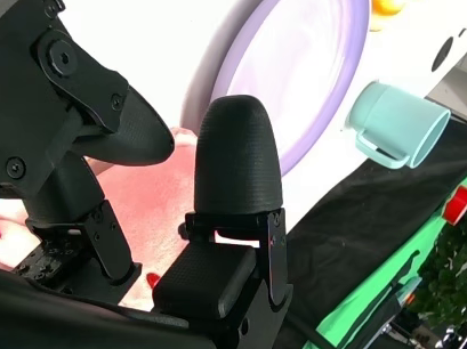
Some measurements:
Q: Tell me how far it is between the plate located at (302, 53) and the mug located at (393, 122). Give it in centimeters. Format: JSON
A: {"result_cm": 19.4}
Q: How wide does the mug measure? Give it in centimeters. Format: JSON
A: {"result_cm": 10.6}
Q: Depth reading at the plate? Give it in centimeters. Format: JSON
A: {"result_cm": 36.7}
